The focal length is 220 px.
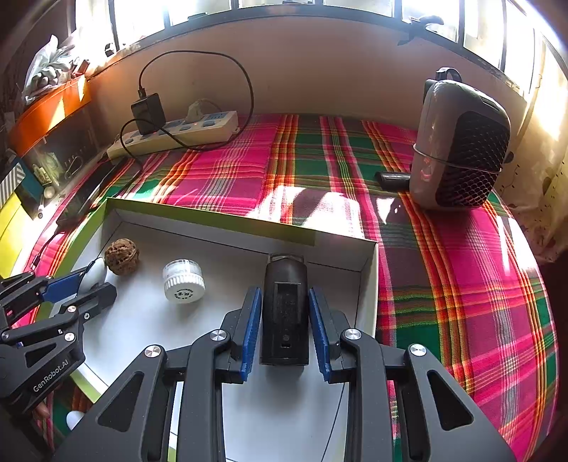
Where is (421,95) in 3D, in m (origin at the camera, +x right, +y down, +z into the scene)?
(0.257, -0.265, 0.279)

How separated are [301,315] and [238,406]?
67 mm

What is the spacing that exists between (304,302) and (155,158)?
0.311 m

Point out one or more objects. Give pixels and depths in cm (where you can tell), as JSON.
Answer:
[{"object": "grey mesh-fronted heater", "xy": [461, 146]}, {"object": "brown walnut", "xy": [122, 256], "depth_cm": 13.6}, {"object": "small white jar", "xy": [183, 280], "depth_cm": 11.8}]

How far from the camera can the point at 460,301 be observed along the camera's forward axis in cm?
12.5

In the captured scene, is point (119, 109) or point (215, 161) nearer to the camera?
point (215, 161)

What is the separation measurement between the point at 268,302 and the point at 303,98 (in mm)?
361

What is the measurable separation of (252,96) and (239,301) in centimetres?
35.1

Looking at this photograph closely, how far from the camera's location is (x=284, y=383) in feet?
0.341

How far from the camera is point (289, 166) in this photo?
23.9 cm

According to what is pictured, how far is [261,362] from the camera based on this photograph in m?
0.103

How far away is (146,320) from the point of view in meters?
0.127

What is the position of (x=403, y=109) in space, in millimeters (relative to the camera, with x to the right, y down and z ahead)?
(226, -241, 312)

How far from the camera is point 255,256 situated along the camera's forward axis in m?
0.158

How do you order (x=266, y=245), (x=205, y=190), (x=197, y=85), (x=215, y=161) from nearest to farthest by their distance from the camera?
(x=266, y=245)
(x=205, y=190)
(x=215, y=161)
(x=197, y=85)

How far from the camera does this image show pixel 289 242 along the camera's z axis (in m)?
0.140

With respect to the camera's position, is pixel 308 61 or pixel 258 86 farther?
pixel 258 86

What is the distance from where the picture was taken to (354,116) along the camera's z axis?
13.59 inches
